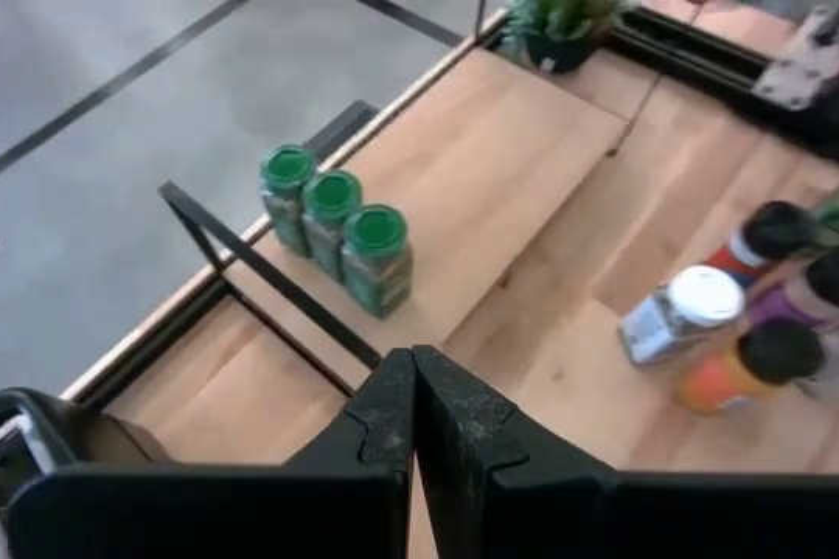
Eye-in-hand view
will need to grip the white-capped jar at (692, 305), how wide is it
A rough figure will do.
About 5 cm.
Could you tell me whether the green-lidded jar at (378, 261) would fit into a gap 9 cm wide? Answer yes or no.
Yes.
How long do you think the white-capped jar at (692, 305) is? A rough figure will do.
About 11 cm.
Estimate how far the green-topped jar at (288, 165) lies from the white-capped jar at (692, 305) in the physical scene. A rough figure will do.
About 32 cm.
